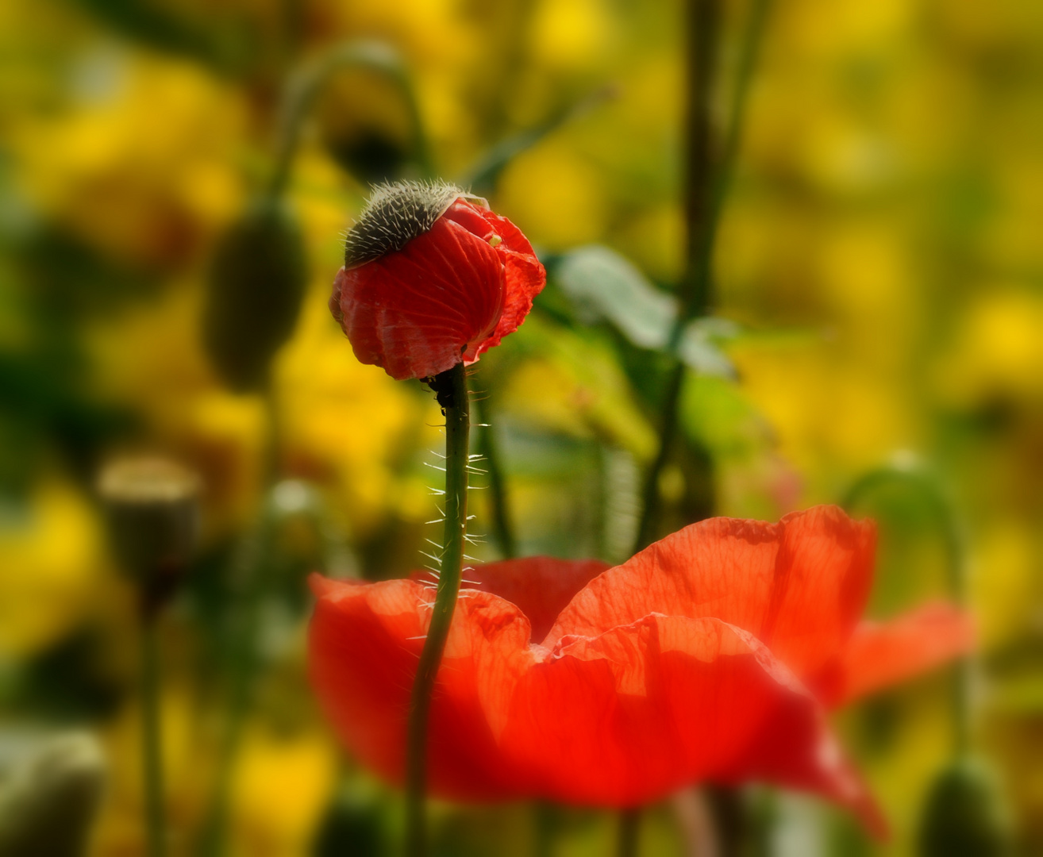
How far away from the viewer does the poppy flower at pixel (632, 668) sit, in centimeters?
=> 21.6
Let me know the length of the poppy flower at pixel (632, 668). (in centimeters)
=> 7.3
